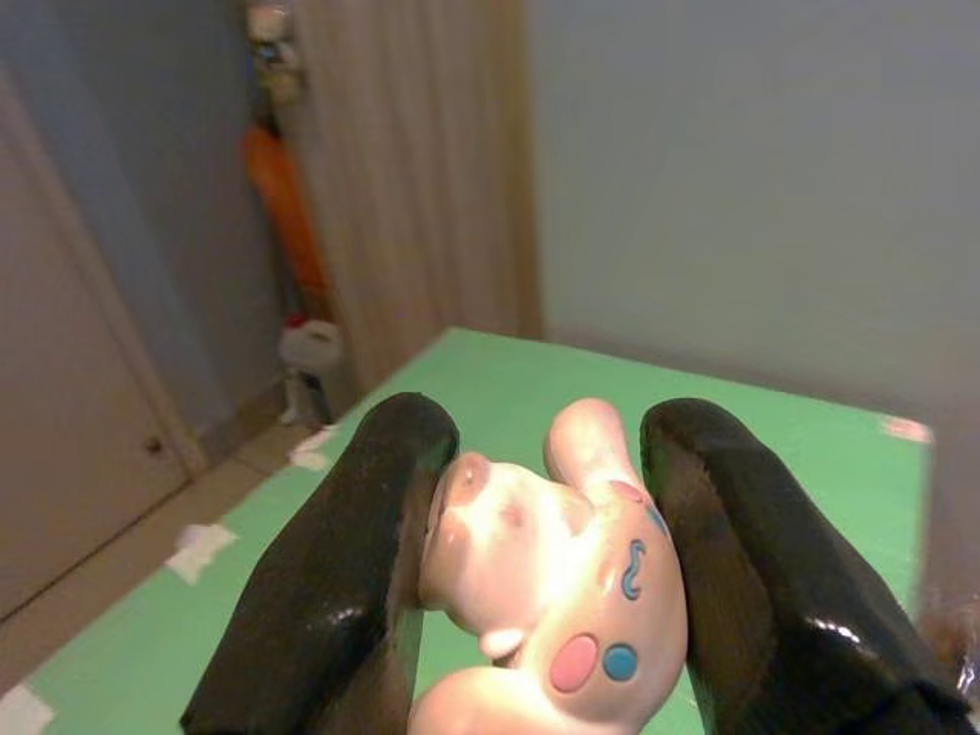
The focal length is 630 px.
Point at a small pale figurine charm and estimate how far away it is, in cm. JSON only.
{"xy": [559, 570], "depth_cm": 7.5}
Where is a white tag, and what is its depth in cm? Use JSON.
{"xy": [199, 542], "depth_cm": 48.0}
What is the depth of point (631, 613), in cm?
7.0
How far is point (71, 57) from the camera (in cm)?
86.9
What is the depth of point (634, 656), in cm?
6.9
